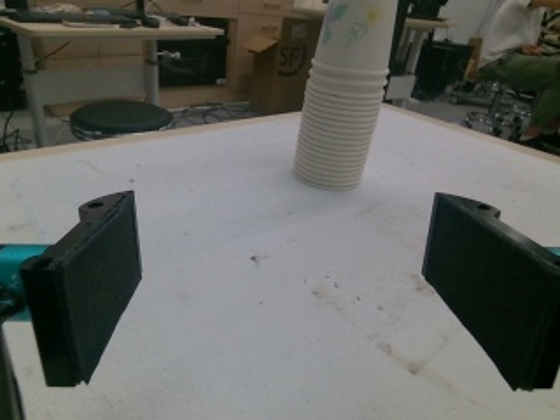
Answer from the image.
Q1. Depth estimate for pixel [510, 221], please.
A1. 373 mm

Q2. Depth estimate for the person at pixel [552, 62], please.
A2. 2420 mm

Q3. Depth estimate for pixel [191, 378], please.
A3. 179 mm

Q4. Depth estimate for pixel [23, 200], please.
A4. 292 mm

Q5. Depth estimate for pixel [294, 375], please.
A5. 190 mm

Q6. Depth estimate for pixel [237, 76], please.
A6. 2857 mm

